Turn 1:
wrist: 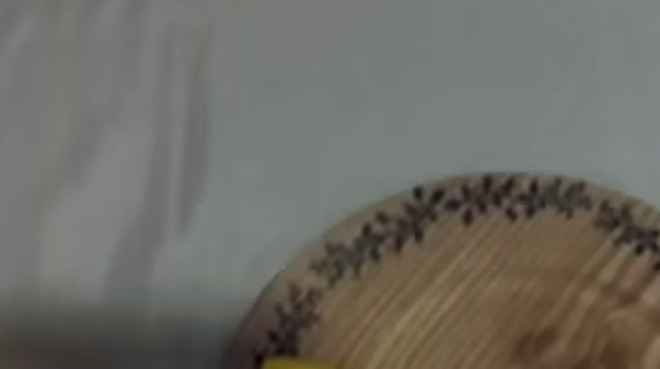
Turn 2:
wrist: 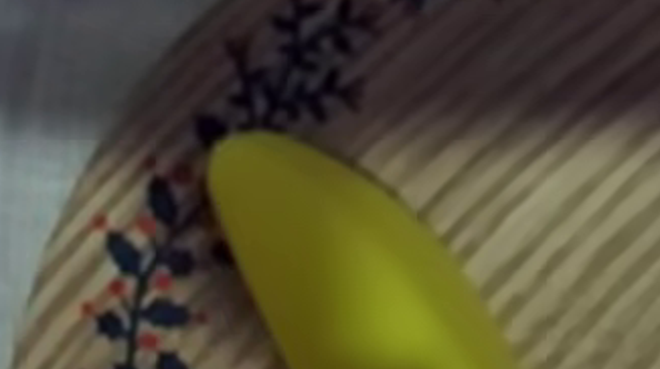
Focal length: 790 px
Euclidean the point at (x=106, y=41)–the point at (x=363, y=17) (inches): 2.0
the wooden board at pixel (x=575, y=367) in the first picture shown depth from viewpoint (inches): 16.1
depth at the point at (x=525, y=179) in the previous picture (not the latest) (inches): 17.8
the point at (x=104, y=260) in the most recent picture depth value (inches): 5.6
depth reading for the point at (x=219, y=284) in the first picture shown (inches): 17.1
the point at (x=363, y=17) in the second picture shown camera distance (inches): 5.5
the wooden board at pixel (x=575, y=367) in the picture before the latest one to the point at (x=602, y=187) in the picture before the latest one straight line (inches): 4.3
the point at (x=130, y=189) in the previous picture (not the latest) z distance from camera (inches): 17.9
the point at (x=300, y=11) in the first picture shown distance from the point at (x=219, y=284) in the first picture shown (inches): 7.5
